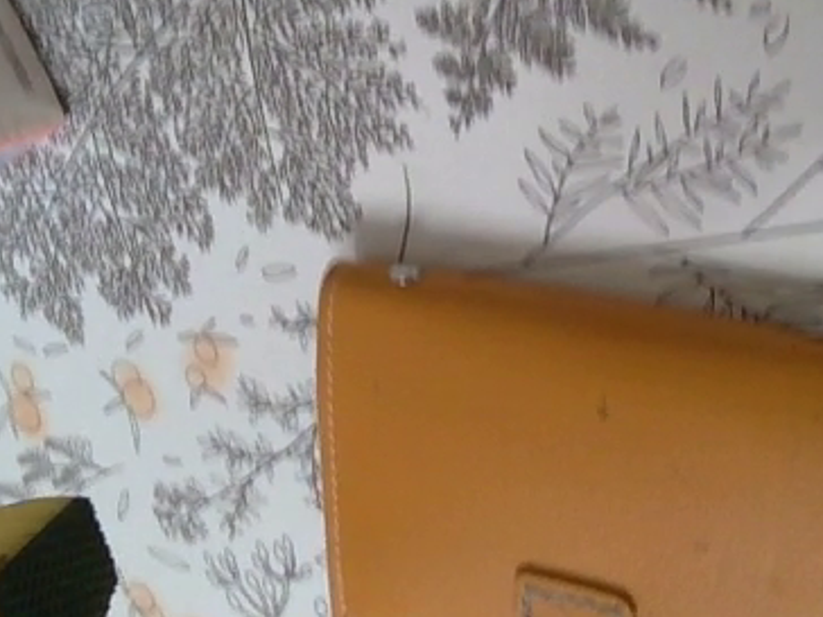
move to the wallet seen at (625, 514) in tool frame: 1.9cm right, 3.7cm down, 3.9cm forward.
